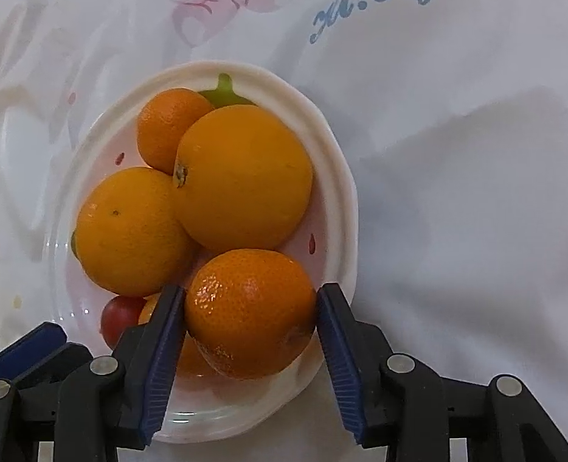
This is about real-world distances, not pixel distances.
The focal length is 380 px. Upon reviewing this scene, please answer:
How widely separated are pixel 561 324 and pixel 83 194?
263 millimetres

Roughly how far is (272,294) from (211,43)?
0.554 feet

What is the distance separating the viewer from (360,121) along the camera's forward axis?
5.96 inches

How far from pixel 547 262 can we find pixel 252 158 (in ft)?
0.37

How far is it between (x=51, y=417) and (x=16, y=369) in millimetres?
119

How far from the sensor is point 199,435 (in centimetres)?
14.6

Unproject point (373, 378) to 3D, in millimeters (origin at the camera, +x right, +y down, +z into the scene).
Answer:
(21, 33, 78)

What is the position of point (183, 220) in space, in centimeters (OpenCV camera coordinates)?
(-4.1, -0.4, 15.1)

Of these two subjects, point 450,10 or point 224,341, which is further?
point 450,10

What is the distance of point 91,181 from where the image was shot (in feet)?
0.72

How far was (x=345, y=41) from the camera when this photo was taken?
15.3cm

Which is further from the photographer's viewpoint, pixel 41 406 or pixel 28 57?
pixel 28 57

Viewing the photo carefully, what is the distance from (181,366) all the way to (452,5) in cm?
19.5

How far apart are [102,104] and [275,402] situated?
8.74 inches

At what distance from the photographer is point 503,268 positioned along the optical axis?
0.12 metres

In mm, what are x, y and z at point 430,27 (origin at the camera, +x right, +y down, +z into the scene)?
(64, -84, 133)

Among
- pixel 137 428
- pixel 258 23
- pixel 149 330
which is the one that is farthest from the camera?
pixel 258 23

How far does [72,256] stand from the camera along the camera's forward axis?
21.6cm

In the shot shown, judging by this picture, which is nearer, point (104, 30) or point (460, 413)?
point (460, 413)

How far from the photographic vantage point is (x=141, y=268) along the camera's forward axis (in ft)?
0.52

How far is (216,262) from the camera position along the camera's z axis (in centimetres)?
11.1

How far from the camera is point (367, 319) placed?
0.14m

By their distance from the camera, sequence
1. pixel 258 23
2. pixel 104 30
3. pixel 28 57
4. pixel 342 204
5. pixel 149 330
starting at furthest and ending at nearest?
pixel 28 57, pixel 104 30, pixel 258 23, pixel 342 204, pixel 149 330
